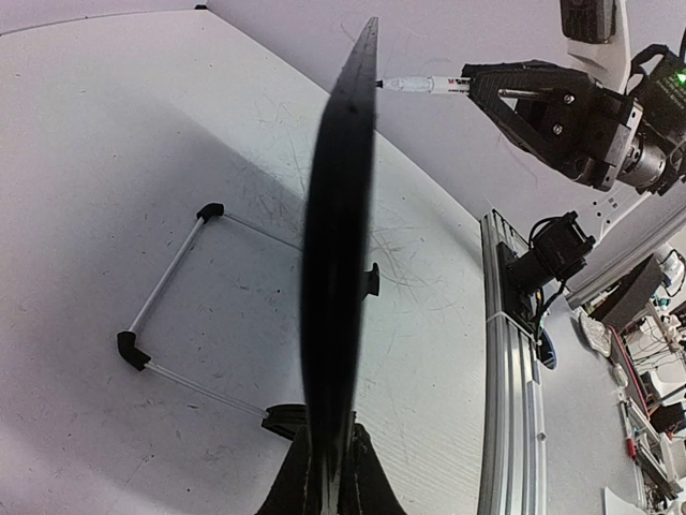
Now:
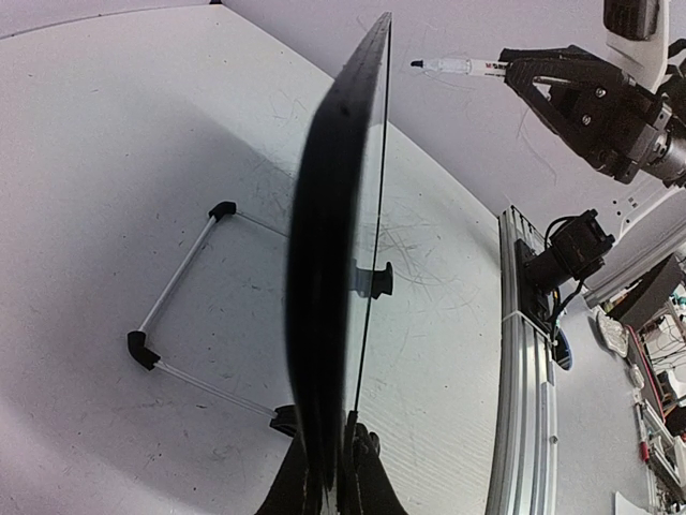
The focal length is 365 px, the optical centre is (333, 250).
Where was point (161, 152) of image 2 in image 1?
[148, 154]
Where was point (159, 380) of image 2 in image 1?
[149, 380]
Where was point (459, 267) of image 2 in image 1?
[443, 269]
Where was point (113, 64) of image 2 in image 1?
[100, 66]
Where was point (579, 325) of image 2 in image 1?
[562, 326]
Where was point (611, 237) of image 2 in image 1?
[592, 238]
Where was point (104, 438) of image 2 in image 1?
[95, 439]
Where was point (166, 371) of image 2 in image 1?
[157, 372]
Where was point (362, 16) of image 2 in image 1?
[346, 23]
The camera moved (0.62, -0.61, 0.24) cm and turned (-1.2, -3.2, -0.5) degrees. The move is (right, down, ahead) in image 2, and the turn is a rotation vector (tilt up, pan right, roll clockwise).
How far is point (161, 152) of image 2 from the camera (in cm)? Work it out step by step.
Match in image 1: (148, 154)
Lens distortion: too large to triangulate
Estimated depth ≈ 30.1 cm
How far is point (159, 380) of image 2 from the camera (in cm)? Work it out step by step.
Match in image 1: (149, 380)
Lens distortion: too large to triangulate
Estimated depth ≈ 19.5 cm
